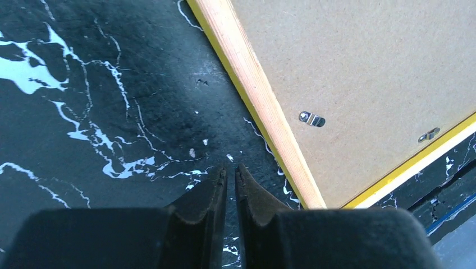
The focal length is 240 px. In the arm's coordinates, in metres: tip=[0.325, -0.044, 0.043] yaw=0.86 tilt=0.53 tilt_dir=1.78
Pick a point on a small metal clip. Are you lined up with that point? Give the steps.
Small metal clip: pixel (308, 117)
Going straight down, the gripper lands at: (218, 147)
Gap right in the picture ~ 0.067 m
Gap up in the picture ~ 0.016 m
Picture right, in the arm's axes = (cos(yaw), sin(yaw)) = (cos(0.86), sin(0.86)) = (0.652, 0.758)
Picture up, in the arm's axes = (-sin(yaw), cos(yaw)) = (-0.758, 0.652)
Move = gap right * picture right + gap up * picture up = 0.067 * (0.652, 0.758) + 0.016 * (-0.758, 0.652) = (0.032, 0.061) m
Goal = tip + move = (0.325, -0.044) + (0.032, 0.061) = (0.357, 0.017) m
Distance to move = sqrt(0.032**2 + 0.061**2) = 0.069 m
Lined up (within 0.02 m)? 0.069 >= 0.02, so no
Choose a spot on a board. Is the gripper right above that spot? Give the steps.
Board: pixel (366, 64)
Going straight down, the gripper lands at: (218, 147)
Gap right in the picture ~ 0.111 m
Gap up in the picture ~ 0.052 m
Picture right, in the arm's axes = (cos(yaw), sin(yaw)) = (cos(0.86), sin(0.86)) = (0.652, 0.758)
Picture up, in the arm's axes = (-sin(yaw), cos(yaw)) = (-0.758, 0.652)
Move = gap right * picture right + gap up * picture up = 0.111 * (0.652, 0.758) + 0.052 * (-0.758, 0.652) = (0.033, 0.118) m
Goal = tip + move = (0.325, -0.044) + (0.033, 0.118) = (0.358, 0.074) m
Distance to move = sqrt(0.033**2 + 0.118**2) = 0.123 m
Lined up (within 0.02 m)? 0.123 >= 0.02, so no
